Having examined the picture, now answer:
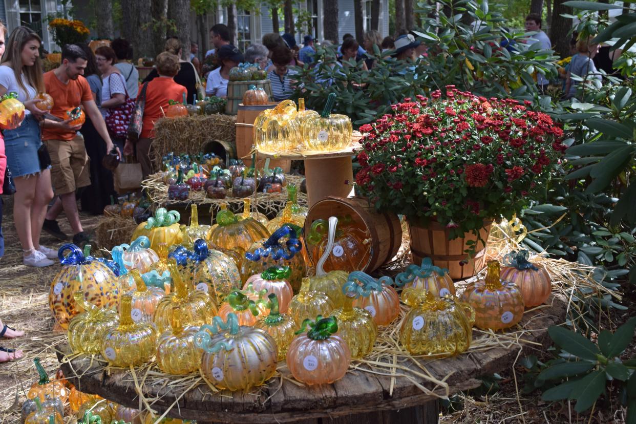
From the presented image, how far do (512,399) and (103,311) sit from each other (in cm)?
245

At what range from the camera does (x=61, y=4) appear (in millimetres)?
21844

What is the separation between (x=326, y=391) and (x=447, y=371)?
40cm

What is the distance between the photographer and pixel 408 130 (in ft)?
8.13

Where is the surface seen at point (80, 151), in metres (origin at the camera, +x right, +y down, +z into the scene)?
(-2.43, -0.61, 6.32)

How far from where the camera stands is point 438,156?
7.78 feet

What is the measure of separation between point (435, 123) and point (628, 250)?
1.82m

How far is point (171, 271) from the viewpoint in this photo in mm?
2191

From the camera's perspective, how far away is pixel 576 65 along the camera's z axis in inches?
258

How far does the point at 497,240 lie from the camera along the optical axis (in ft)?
9.91

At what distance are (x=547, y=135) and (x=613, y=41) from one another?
2519mm

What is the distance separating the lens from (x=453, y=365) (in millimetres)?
1992

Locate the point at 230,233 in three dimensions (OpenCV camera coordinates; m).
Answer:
(-0.40, 0.10, 2.87)

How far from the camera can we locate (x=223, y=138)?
6.71 metres

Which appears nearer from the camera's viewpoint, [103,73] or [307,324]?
[307,324]

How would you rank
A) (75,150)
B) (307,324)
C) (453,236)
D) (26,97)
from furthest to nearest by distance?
1. (75,150)
2. (26,97)
3. (453,236)
4. (307,324)

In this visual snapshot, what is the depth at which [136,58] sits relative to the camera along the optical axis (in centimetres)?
1148

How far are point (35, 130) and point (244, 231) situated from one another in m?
3.17

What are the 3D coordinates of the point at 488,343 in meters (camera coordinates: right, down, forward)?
(0.58, 0.45, 2.12)

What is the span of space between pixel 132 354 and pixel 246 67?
492 cm

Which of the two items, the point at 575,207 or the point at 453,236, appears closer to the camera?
the point at 453,236

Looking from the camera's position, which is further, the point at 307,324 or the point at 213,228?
the point at 213,228

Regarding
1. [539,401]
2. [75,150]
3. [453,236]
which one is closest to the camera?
[453,236]
